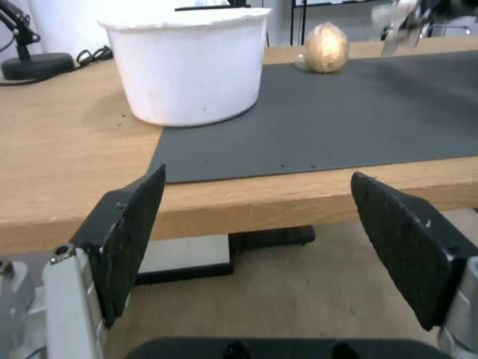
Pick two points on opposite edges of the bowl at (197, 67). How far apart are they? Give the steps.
Real size ≈ 18.3 cm
Edge pixels: (118, 71), (262, 65)
Apparent size = sqrt((262 - 118)^2 + (71 - 65)^2) = 144 px
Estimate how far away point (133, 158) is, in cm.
26.4
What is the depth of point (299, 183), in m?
0.222
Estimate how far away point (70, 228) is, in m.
0.204
